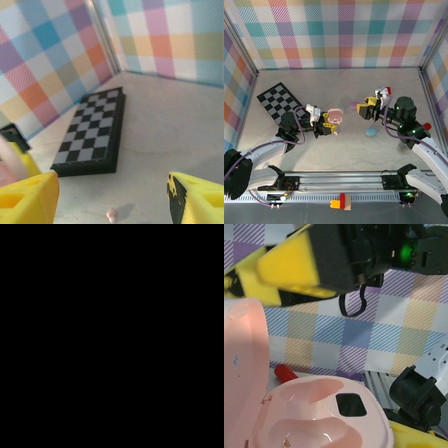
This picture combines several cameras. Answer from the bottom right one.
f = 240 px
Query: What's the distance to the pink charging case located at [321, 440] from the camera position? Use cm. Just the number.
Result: 5.9
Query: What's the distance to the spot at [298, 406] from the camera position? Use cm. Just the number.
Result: 6.9
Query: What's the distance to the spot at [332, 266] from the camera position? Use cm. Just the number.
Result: 16.3
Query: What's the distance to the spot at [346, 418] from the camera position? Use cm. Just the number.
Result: 6.3
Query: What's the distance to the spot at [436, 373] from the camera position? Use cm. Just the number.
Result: 40.8
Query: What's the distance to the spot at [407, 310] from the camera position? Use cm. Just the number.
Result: 72.7
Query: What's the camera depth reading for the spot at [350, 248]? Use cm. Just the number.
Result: 18.6
